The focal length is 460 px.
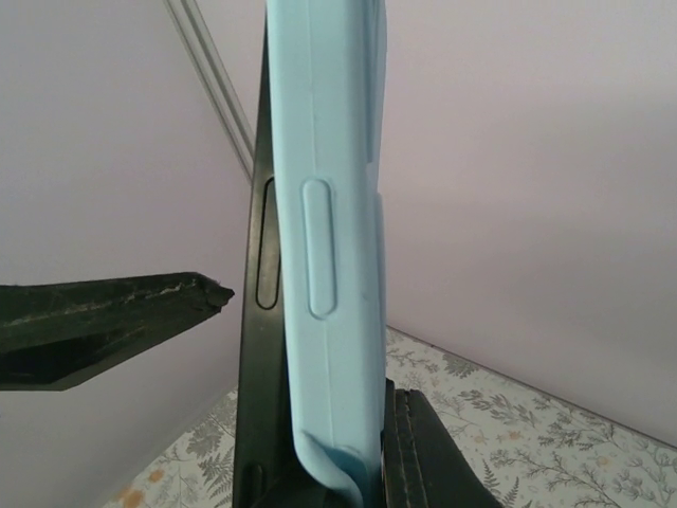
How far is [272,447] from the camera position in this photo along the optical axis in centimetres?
7.0

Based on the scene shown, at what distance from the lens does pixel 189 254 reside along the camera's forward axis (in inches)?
28.42

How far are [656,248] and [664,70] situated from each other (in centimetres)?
14.4

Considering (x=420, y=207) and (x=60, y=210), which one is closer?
(x=420, y=207)

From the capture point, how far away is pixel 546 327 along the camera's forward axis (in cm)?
50.0

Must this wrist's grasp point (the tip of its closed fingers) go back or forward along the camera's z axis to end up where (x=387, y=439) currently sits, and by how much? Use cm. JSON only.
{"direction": "back", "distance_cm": 2.6}

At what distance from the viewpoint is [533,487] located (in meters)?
0.48

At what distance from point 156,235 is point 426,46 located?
1.547 ft

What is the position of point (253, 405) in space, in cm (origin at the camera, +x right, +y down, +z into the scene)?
(-1.3, 2.4, 7.2)

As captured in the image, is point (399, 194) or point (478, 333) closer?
point (399, 194)

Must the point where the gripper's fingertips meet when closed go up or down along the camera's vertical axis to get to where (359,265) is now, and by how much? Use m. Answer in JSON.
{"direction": "up", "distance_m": 0.033}

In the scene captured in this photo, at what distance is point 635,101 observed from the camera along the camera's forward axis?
30.8cm

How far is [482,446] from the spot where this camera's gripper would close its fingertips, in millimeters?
509

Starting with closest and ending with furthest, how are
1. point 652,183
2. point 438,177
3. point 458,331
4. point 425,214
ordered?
1. point 652,183
2. point 438,177
3. point 425,214
4. point 458,331

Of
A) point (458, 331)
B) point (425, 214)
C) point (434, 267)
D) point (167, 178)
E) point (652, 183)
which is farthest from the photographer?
point (167, 178)

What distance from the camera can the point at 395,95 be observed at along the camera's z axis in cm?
46.6

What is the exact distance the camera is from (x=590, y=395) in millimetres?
513

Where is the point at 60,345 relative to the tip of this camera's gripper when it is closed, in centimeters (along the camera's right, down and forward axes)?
(-8.2, -1.0, 3.0)

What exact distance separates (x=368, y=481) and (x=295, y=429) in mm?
12

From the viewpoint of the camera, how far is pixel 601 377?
1.585 feet

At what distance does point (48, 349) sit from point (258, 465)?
86 mm

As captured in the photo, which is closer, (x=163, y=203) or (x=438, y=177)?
(x=438, y=177)

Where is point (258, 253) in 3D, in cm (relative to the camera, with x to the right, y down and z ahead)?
(-1.2, 0.0, 7.3)

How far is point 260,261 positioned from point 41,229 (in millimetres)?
629

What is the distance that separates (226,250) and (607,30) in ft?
2.00

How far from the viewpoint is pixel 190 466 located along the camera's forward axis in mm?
653

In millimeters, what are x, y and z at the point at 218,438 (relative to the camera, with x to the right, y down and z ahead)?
(-176, 273, 679)
